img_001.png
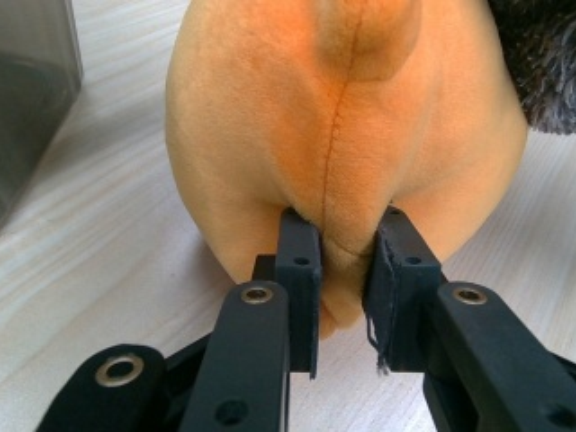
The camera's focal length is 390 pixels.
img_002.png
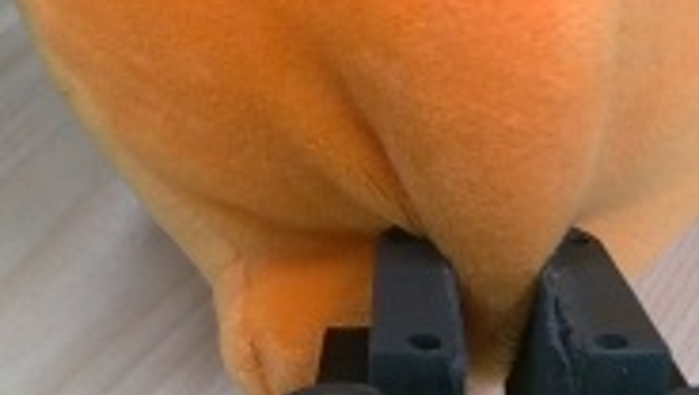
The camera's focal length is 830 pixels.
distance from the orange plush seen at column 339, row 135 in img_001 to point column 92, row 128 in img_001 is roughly 158 mm
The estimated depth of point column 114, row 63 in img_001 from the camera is 222 mm.
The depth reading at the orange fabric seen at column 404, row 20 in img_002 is 81 mm.
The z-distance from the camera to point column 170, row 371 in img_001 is 63 mm.
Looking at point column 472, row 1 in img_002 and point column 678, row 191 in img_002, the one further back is point column 678, row 191 in img_002.
